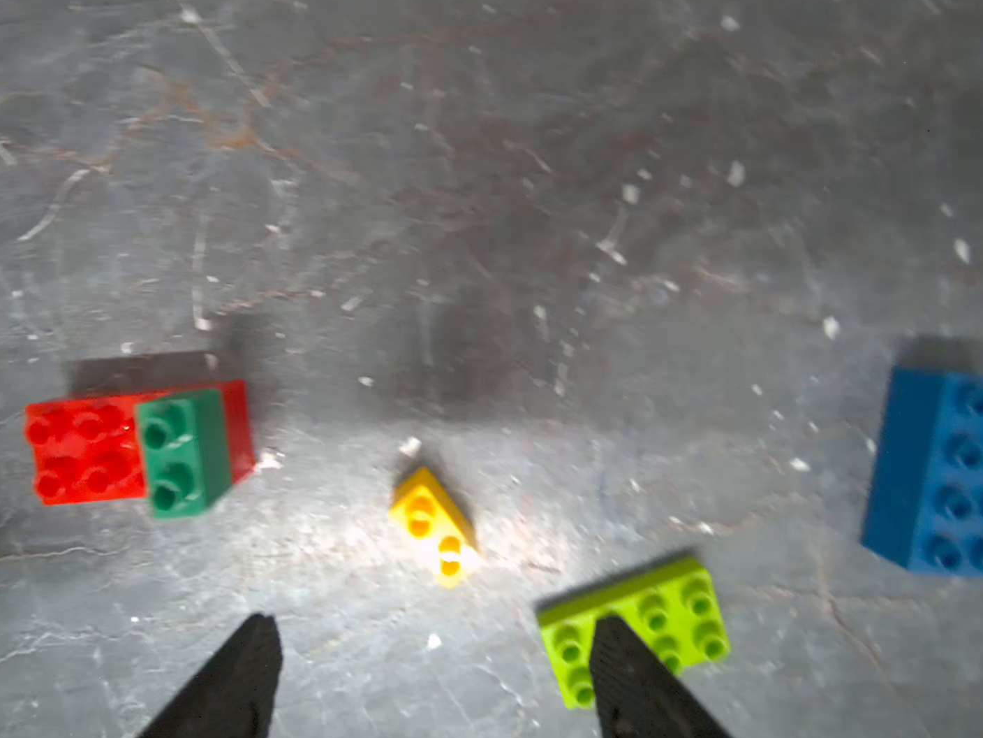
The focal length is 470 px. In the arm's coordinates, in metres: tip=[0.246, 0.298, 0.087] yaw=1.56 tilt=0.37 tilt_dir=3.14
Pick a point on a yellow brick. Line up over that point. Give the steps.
Yellow brick: pixel (435, 523)
Going straight down, the gripper lands at: (446, 514)
Error right in the image ≈ -0.003 m
Error up in the image ≈ -0.001 m
Image right, in the arm's axes = (cos(yaw), sin(yaw)) = (cos(1.56), sin(1.56)) = (0.011, 1.000)
Image up, in the arm's axes = (-sin(yaw), cos(yaw)) = (-1.000, 0.011)
Move = error right × image right + error up × image up = -0.003 × (0.011, 1.000) + (-0.001) × (-1.000, 0.011) = (0.001, -0.003) m
Goal = tip + move = (0.246, 0.298) + (0.001, -0.003) = (0.247, 0.295) m
Distance to move = √(0.001² + (-0.003)²) = 0.003 m
Lined up to begin with (within 0.02 m)? 0.003 < 0.02, so yes
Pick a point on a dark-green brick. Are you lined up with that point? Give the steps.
Dark-green brick: pixel (185, 453)
Going straight down, the gripper lands at: (446, 514)
Error right in the image ≈ -0.073 m
Error up in the image ≈ 0.024 m
Image right, in the arm's axes = (cos(yaw), sin(yaw)) = (cos(1.56), sin(1.56)) = (0.011, 1.000)
Image up, in the arm's axes = (-sin(yaw), cos(yaw)) = (-1.000, 0.011)
Move = error right × image right + error up × image up = -0.073 × (0.011, 1.000) + 0.024 × (-1.000, 0.011) = (-0.025, -0.073) m
Goal = tip + move = (0.246, 0.298) + (-0.025, -0.073) = (0.221, 0.225) m
Distance to move = √((-0.025)² + (-0.073)²) = 0.077 m
Lined up (within 0.02 m)? 0.077 ≥ 0.02, so no
